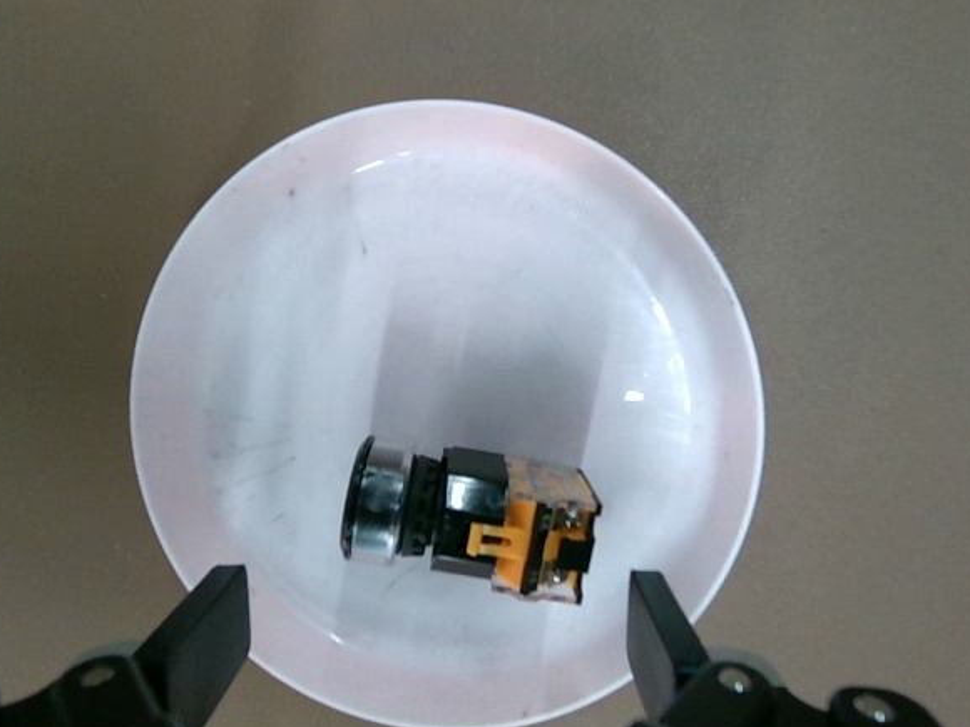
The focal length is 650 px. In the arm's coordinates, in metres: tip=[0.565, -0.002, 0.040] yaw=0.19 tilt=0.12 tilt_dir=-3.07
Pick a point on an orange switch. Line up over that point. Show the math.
Orange switch: at (475, 523)
Where the gripper would land: (450, 570)
Offset right in the image ≈ 0.008 m
Offset up in the image ≈ 0.013 m
Image right, in the arm's axes = (cos(yaw), sin(yaw)) = (cos(0.19), sin(0.19)) = (0.982, 0.189)
Image up, in the arm's axes = (-sin(yaw), cos(yaw)) = (-0.189, 0.982)
Move = offset right * image right + offset up * image up = 0.008 * (0.982, 0.189) + 0.013 * (-0.189, 0.982) = (0.005, 0.014) m
New position = tip + move = (0.565, -0.002) + (0.005, 0.014) = (0.570, 0.012) m
Distance to move = sqrt(0.005^2 + 0.014^2) = 0.015 m
Lined up already (within 0.02 m)? 0.015 < 0.02, so yes
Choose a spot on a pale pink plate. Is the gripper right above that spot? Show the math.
Pale pink plate: at (450, 281)
Where the gripper would land: (450, 570)
Offset right in the image ≈ -0.004 m
Offset up in the image ≈ 0.076 m
Image right, in the arm's axes = (cos(yaw), sin(yaw)) = (cos(0.19), sin(0.19)) = (0.982, 0.189)
Image up, in the arm's axes = (-sin(yaw), cos(yaw)) = (-0.189, 0.982)
Move = offset right * image right + offset up * image up = -0.004 * (0.982, 0.189) + 0.076 * (-0.189, 0.982) = (-0.018, 0.074) m
New position = tip + move = (0.565, -0.002) + (-0.018, 0.074) = (0.547, 0.072) m
Distance to move = sqrt((-0.018)^2 + 0.074^2) = 0.076 m
Lined up (within 0.02 m)? 0.076 >= 0.02, so no
